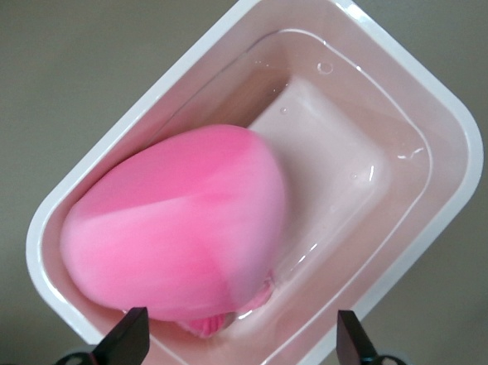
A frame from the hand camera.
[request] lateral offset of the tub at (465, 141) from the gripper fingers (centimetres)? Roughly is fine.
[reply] right: 16
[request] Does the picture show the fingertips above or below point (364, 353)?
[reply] above
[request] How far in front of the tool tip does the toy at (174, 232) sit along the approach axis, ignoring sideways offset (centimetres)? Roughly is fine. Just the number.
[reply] 9
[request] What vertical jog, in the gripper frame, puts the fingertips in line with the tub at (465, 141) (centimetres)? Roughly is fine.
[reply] up: 10
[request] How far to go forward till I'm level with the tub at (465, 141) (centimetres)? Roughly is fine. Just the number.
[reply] 9
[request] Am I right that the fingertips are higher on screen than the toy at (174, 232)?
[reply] no
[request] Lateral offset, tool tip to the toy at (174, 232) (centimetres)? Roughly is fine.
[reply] left: 6
